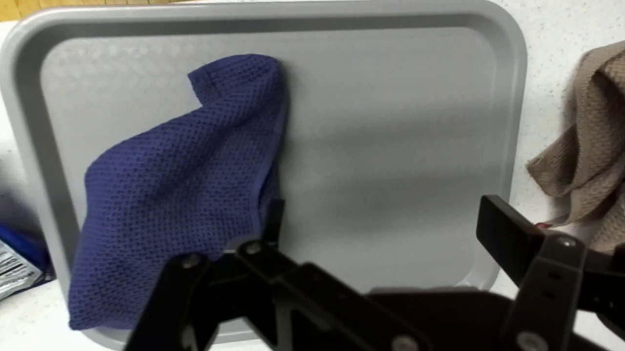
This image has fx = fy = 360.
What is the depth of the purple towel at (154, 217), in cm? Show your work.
Actual span ≈ 22.6 cm
Endpoints: (69, 297), (286, 97)
Span in the image = √((286 − 69)² + (297 − 97)²) = 295 px
Distance from the camera = focal length × actual span ÷ span in the image = 360 × 22.6 ÷ 295 = 27.6 cm
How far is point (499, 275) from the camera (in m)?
0.389
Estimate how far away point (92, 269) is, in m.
0.265
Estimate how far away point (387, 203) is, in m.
0.345
